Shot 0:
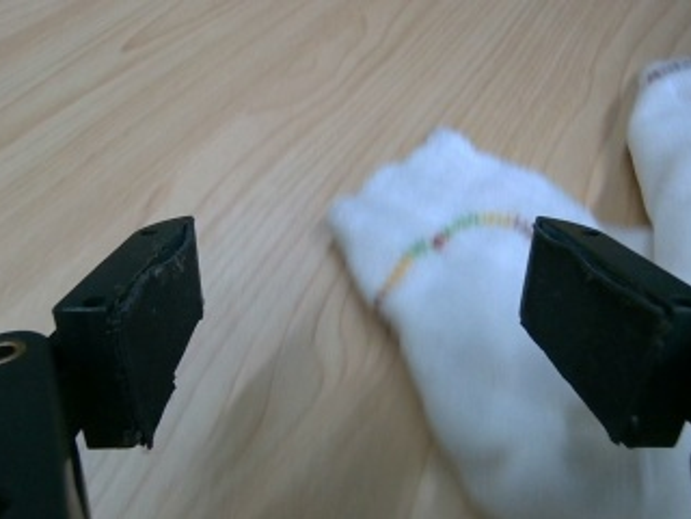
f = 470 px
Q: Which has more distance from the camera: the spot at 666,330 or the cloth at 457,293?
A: Out of the cloth at 457,293 and the spot at 666,330, the one further from the camera is the cloth at 457,293.
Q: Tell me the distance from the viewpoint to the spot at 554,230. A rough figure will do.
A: The spot at 554,230 lies at roughly 4 in from the camera.
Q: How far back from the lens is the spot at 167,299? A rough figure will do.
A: From where the picture was taken, the spot at 167,299 is about 3 in away.
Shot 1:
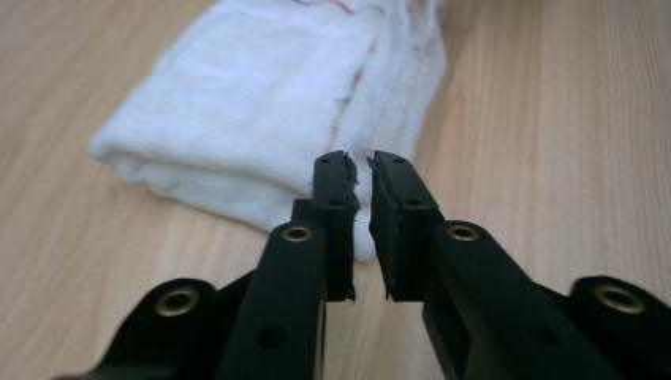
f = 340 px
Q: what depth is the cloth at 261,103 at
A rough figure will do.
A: The z-distance from the camera to the cloth at 261,103 is 6 in.
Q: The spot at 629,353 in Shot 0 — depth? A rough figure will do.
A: The z-distance from the camera to the spot at 629,353 in Shot 0 is 3 in.
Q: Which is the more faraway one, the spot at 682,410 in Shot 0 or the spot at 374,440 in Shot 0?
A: Of the pair the spot at 682,410 in Shot 0 and the spot at 374,440 in Shot 0, the one farther out is the spot at 374,440 in Shot 0.
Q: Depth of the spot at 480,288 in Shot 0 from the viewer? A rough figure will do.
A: The spot at 480,288 in Shot 0 is at a depth of 5 in.
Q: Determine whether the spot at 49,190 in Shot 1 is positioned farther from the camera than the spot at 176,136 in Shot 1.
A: yep
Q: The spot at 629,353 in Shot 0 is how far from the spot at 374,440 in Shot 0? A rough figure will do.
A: The direct distance between the spot at 374,440 in Shot 0 and the spot at 629,353 in Shot 0 works out to 3 in.
